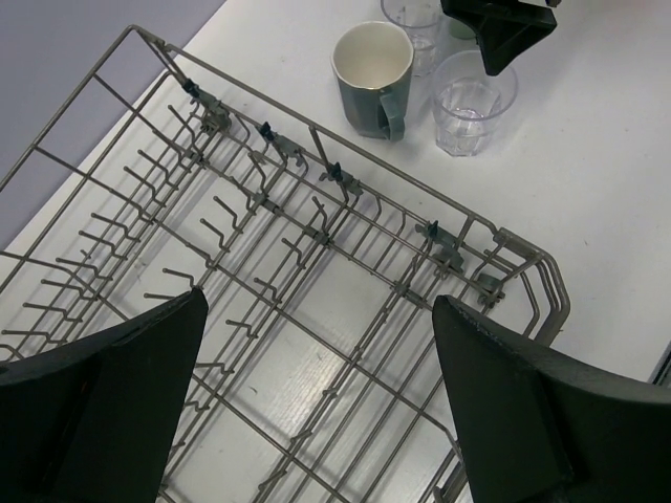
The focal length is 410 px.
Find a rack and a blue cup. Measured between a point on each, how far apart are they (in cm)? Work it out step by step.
Rack: at (320, 252), depth: about 46.1 cm
Blue cup: at (371, 60), depth: about 44.0 cm
Gap in the image plane: about 21.4 cm
Depth gap = 46.1 - 44.0 = 2.1 cm
Total distance = sqrt(gap in the image plane^2 + depth gap^2) = sqrt(21.4^2 + 2.1^2) = 21.5 cm
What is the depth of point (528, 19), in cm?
33.6
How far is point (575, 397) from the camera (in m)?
0.062
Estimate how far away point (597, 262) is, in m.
0.426
